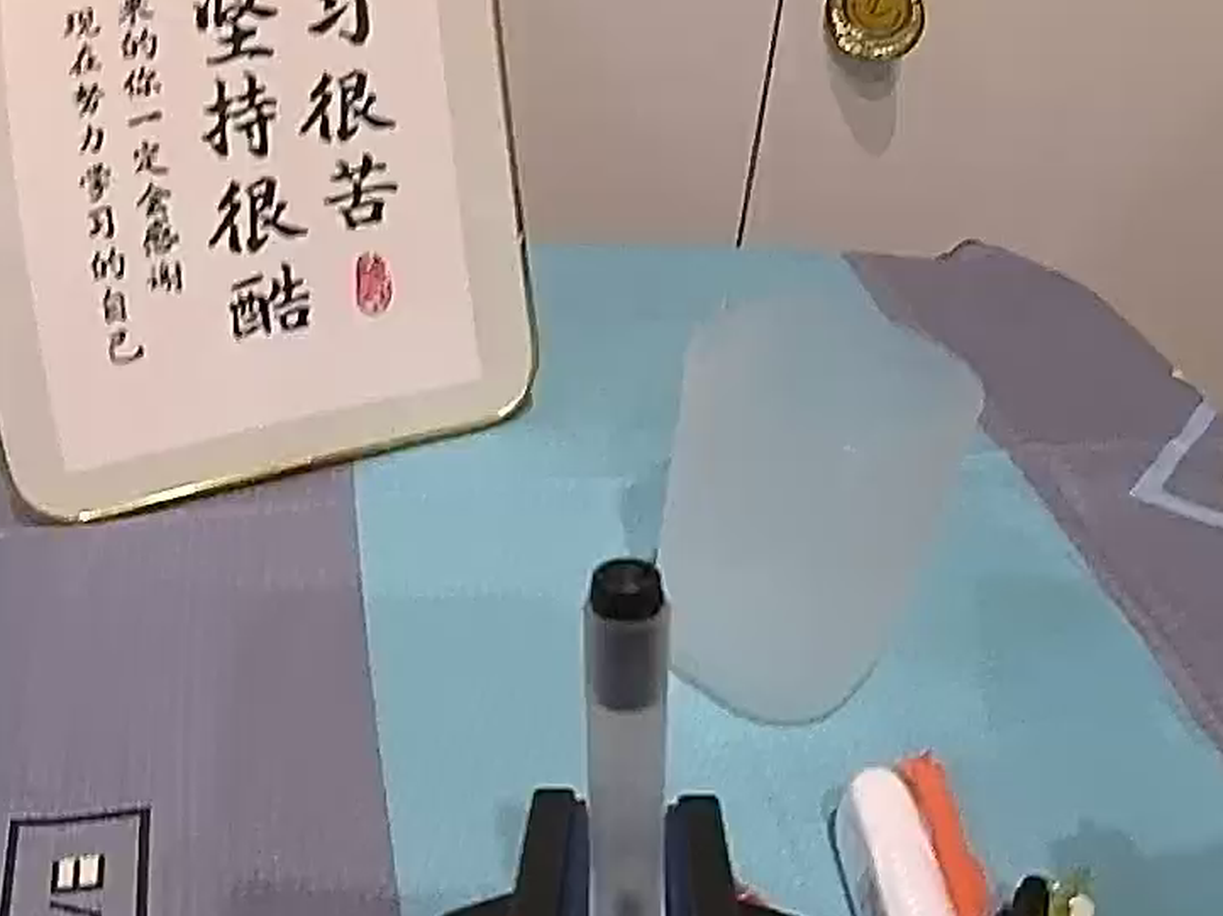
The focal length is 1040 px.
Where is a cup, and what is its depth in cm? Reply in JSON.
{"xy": [813, 510], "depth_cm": 24.0}
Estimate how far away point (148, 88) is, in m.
0.282
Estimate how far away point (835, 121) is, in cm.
64.0
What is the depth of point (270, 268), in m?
0.319
